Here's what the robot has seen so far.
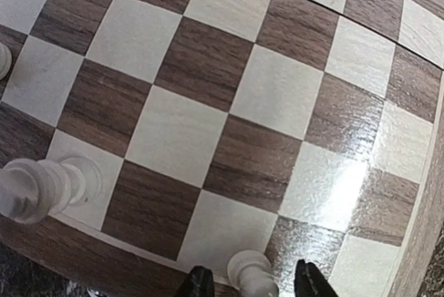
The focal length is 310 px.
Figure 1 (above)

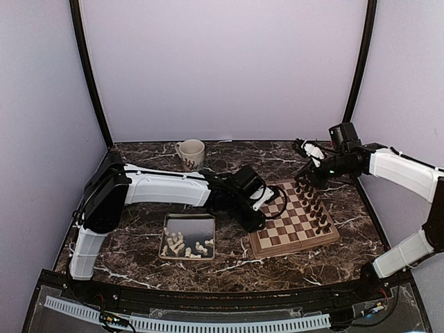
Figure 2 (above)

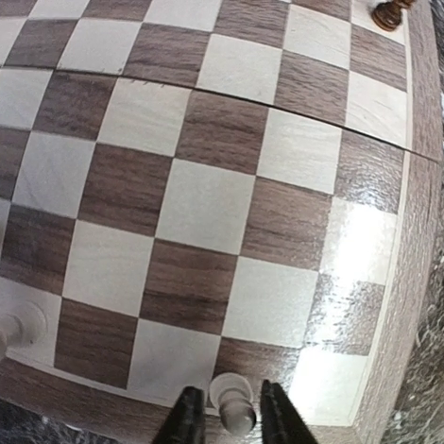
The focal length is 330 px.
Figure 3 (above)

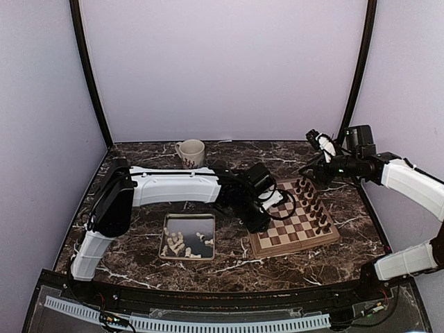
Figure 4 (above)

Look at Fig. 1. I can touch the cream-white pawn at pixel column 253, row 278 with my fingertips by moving 0.0 inches to the left, 0.2 inches down and 0.2 inches forward.
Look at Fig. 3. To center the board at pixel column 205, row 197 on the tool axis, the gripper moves 0.4 inches to the left and 1.9 inches up.
